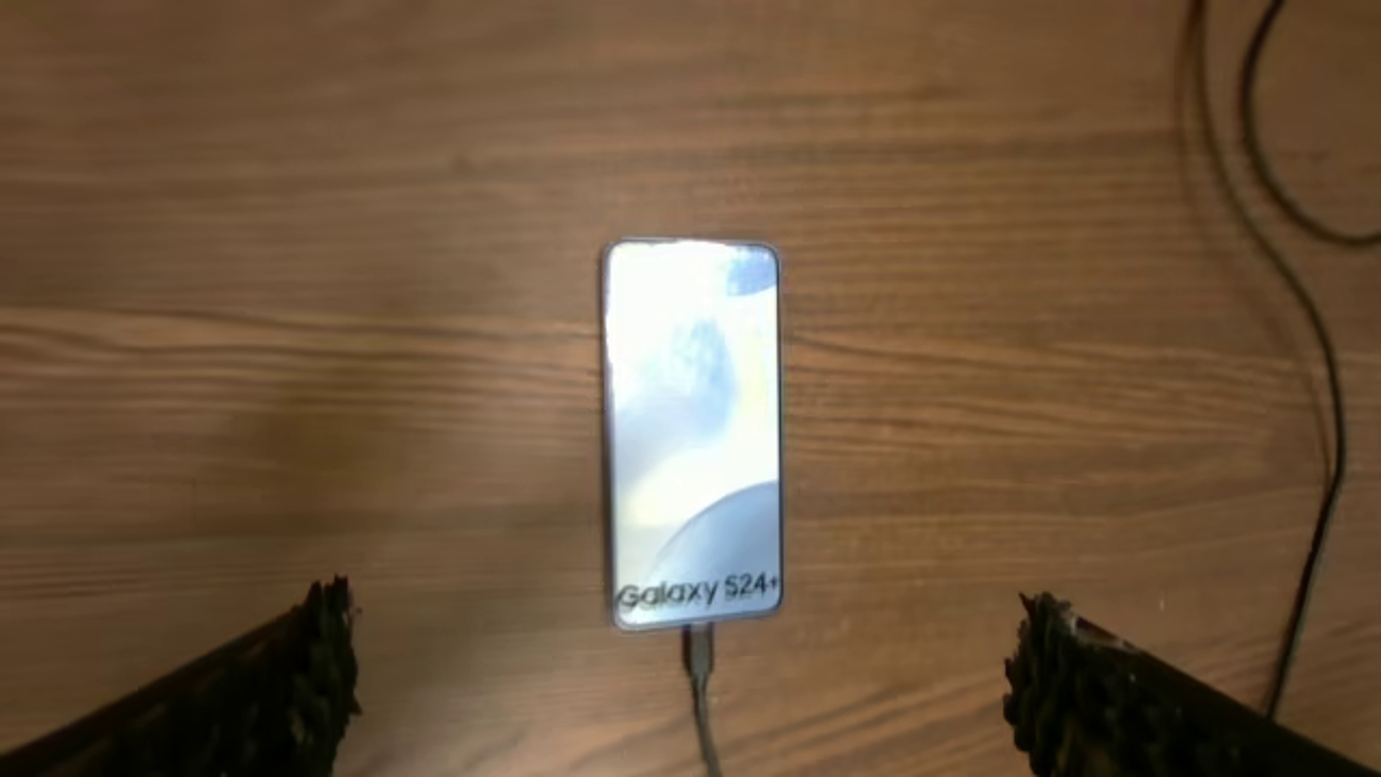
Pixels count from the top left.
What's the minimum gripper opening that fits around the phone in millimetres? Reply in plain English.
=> 74 mm or so.
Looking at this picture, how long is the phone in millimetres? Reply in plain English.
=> About 157 mm, I think.
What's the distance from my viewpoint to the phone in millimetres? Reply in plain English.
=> About 291 mm from the camera.
